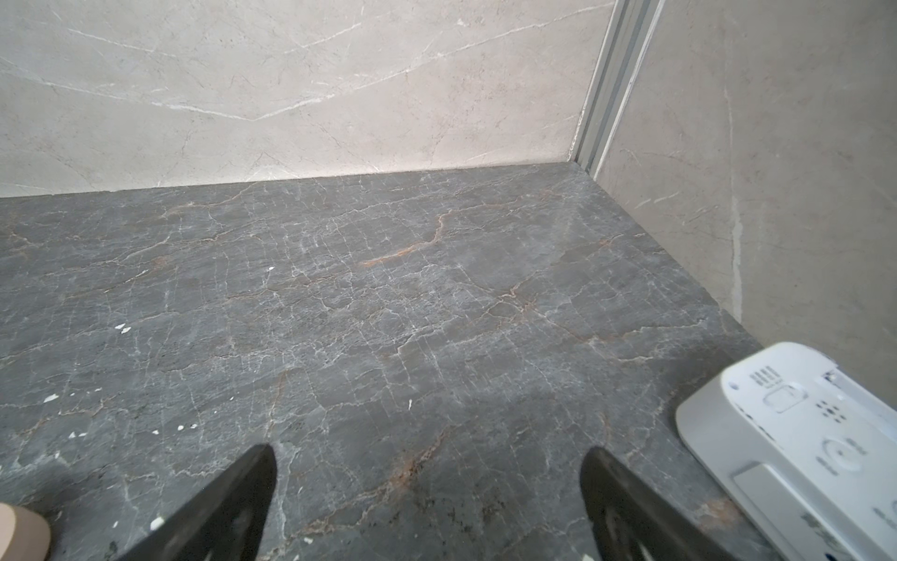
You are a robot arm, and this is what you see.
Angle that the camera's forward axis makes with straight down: 47 deg
